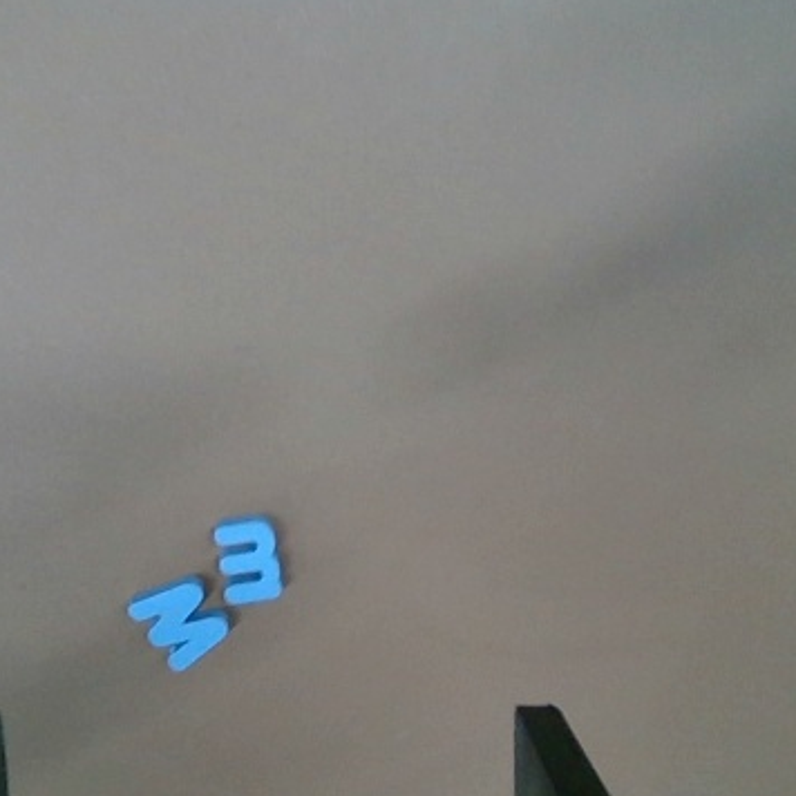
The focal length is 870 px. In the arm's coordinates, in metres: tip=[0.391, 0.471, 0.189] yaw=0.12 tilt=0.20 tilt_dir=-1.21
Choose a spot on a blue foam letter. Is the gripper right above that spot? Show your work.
Blue foam letter: pixel (182, 631)
Spot straight below the gripper: (262, 412)
Gap right in the picture ≈ -0.036 m
Gap up in the picture ≈ -0.092 m
Picture right, in the arm's axes = (cos(yaw), sin(yaw)) = (cos(0.12), sin(0.12)) = (0.993, 0.120)
Picture up, in the arm's axes = (-sin(yaw), cos(yaw)) = (-0.120, 0.993)
Move = gap right · picture right + gap up · picture up = -0.036 · (0.993, 0.120) + (-0.092) · (-0.120, 0.993) = (-0.025, -0.096) m
Goal = tip + move = (0.391, 0.471) + (-0.025, -0.096) = (0.366, 0.375) m
Length of the move = √((-0.025)² + (-0.096)²) = 0.099 m
Lined up (within 0.02 m)? 0.099 ≥ 0.02, so no
